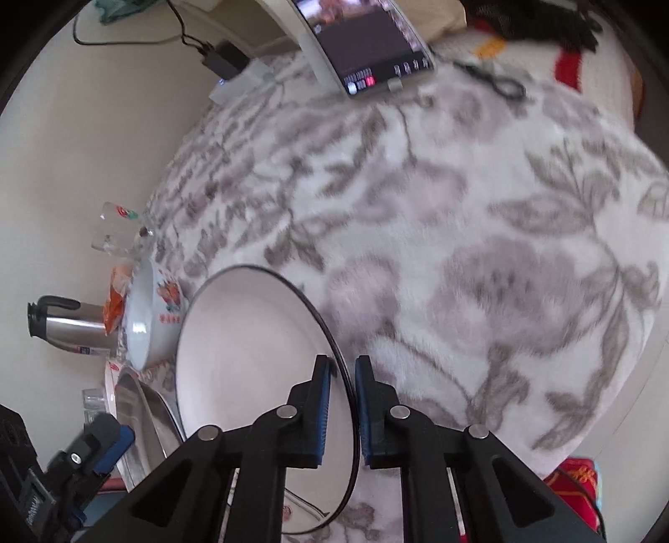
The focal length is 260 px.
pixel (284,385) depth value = 15.2 centimetres
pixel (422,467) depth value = 5.3 centimetres
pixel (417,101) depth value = 13.7 centimetres
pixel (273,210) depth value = 18.7 centimetres
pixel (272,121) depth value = 22.0 centimetres
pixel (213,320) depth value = 18.3 centimetres
